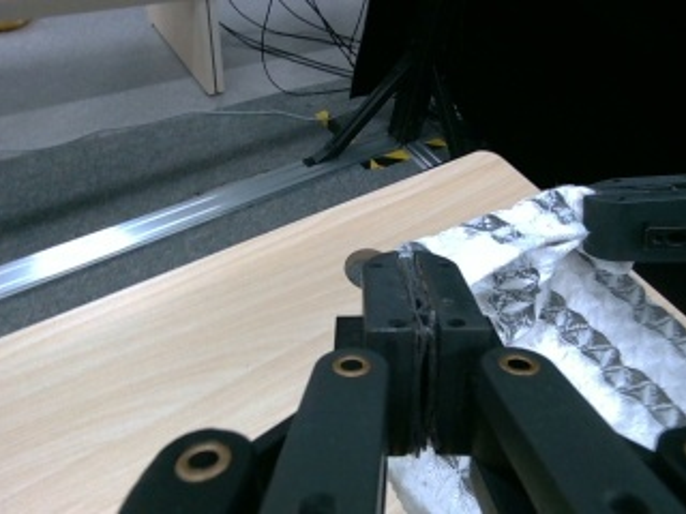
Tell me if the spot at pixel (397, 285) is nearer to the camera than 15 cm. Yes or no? yes
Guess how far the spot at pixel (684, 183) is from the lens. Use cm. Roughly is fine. 15 cm
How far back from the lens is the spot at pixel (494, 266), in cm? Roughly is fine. 15 cm
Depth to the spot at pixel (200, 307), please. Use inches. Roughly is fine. 15 in
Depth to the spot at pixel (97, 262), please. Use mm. 1140 mm
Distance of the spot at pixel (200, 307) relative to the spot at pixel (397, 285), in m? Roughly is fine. 0.33 m
